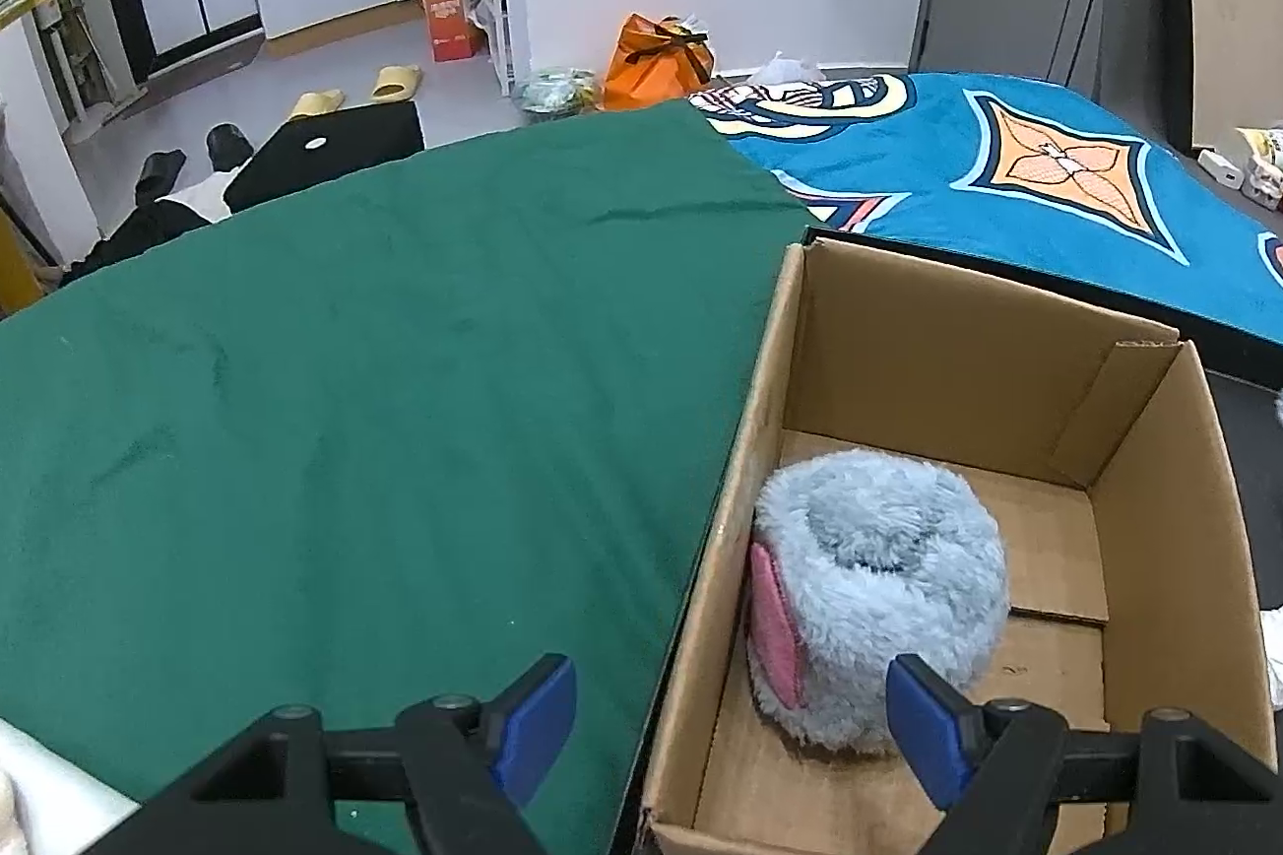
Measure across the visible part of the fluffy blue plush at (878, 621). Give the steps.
True span ≈ 8.8 cm
Edges: (871, 752), (887, 455)
Apparent span = √((887 − 871)² + (752 − 455)²) = 297 px
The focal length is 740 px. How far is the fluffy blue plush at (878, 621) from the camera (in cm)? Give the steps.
Depth = focal length × true span / apparent span = 740 × 8.8 / 297 = 21.9 cm
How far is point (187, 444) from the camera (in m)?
0.321
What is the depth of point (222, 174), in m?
1.300
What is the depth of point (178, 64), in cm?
195.9
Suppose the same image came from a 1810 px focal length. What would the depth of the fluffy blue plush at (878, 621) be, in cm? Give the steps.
Depth = focal length × true span / apparent span = 1810 × 8.8 / 297 = 53.6 cm
